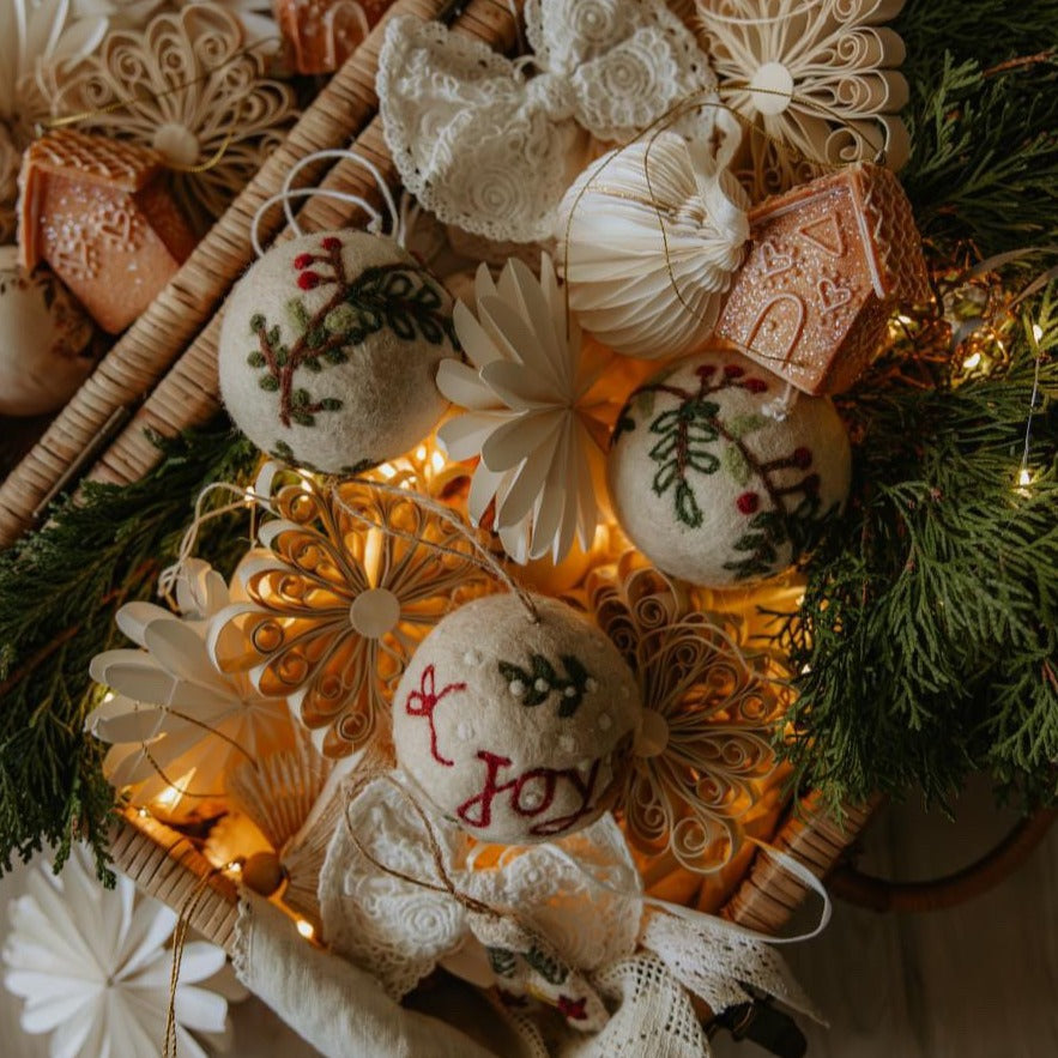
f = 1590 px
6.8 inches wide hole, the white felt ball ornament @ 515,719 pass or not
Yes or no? yes
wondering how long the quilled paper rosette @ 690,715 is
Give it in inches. At full length, the quilled paper rosette @ 690,715 measures close to 4.2 inches.
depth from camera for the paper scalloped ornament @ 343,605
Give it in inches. The depth of the paper scalloped ornament @ 343,605 is 19.2 inches.
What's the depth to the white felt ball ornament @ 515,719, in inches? From the lens, the white felt ball ornament @ 515,719 is about 17.6 inches away.
